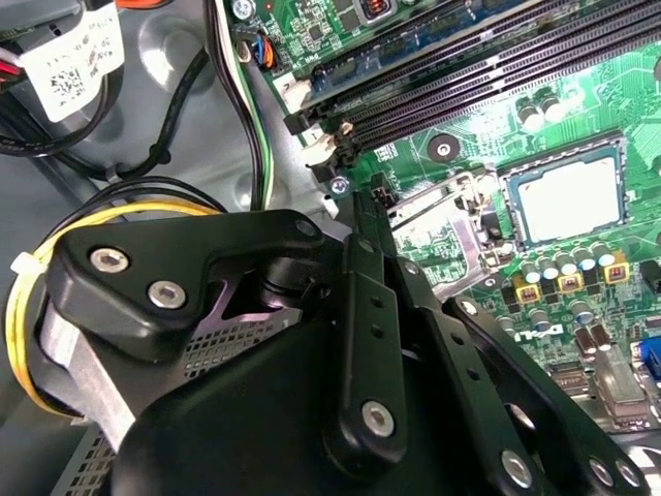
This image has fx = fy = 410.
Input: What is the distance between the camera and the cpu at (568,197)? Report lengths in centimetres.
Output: around 15.5 centimeters
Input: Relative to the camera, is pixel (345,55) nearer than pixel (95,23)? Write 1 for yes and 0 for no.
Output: 0
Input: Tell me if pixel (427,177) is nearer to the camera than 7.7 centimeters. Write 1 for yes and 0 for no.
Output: 0
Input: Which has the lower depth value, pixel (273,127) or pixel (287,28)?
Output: pixel (287,28)
